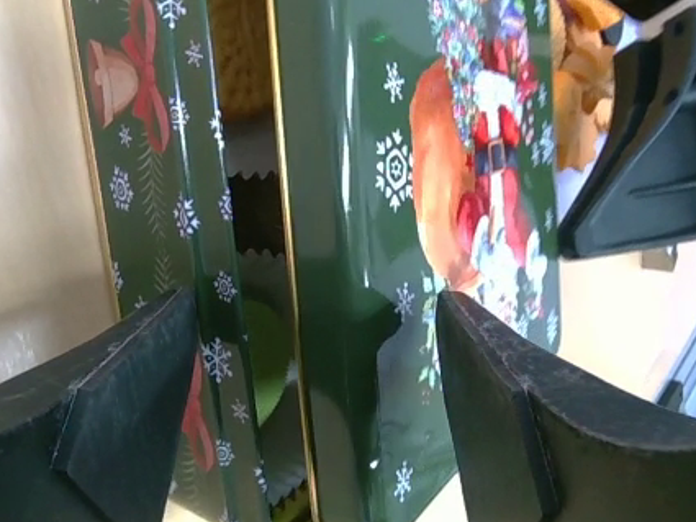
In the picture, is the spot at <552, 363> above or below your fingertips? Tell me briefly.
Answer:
The spot at <552, 363> appears below the fingertips in the picture.
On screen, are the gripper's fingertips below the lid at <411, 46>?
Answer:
Yes.
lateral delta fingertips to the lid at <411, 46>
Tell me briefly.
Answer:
From here, 0.022 m to the right.
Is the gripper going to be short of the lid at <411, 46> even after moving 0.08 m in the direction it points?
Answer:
No.
